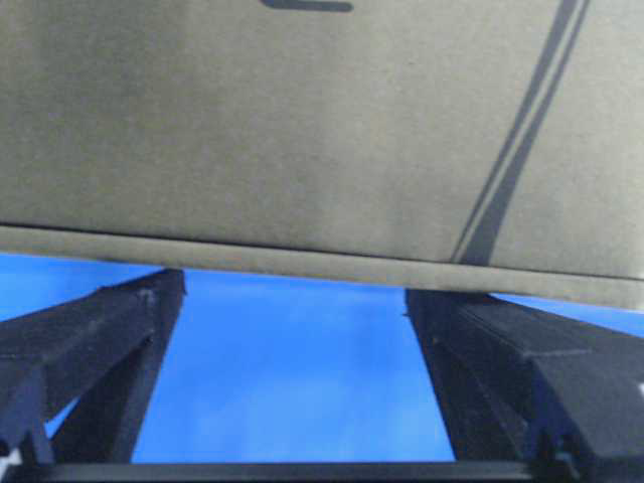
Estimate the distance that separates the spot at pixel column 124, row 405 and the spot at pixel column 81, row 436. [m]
0.009 metres
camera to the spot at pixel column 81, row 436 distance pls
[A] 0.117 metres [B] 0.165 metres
[A]
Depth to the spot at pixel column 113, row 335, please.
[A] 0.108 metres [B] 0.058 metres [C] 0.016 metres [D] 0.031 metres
[A]
